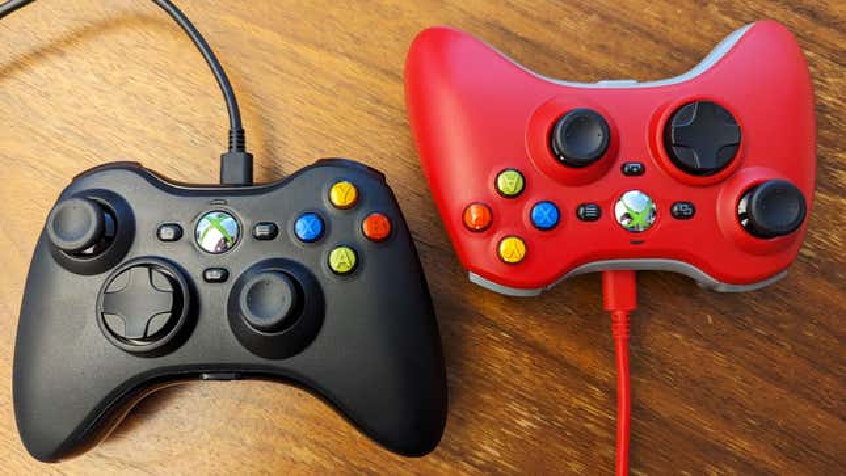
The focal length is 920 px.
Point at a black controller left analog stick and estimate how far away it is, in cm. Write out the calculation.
Pixel: (79, 226)
Endpoints: (47, 224), (114, 227)
Span in the image = √((114 − 47)² + (227 − 224)²) = 67 px
Real span ≈ 2.3 cm
Depth = focal length × real span ÷ span in the image = 920 × 2.3 ÷ 67 = 31.6 cm
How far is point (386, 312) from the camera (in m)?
0.322
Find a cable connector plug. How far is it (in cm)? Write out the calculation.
Pixel: (236, 161)
Endpoints: (238, 129), (238, 185)
Span in the image = 185 − 129 = 56 px
Real span ≈ 2.1 cm
Depth = focal length × real span ÷ span in the image = 920 × 2.1 ÷ 56 = 34.5 cm
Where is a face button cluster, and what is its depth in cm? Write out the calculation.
Pixel: (318, 227)
Endpoints: (297, 236), (390, 219)
Span in the image = √((390 − 297)² + (236 − 219)²) = 95 px
Real span ≈ 3.3 cm
Depth = focal length × real span ÷ span in the image = 920 × 3.3 ÷ 95 = 32.0 cm
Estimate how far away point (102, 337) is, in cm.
32.0
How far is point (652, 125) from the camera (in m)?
0.335
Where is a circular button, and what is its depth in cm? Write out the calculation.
Pixel: (143, 304)
Endpoints: (110, 340), (176, 269)
Span in the image = √((176 − 110)² + (340 − 269)²) = 97 px
Real span ≈ 3.3 cm
Depth = focal length × real span ÷ span in the image = 920 × 3.3 ÷ 97 = 31.3 cm
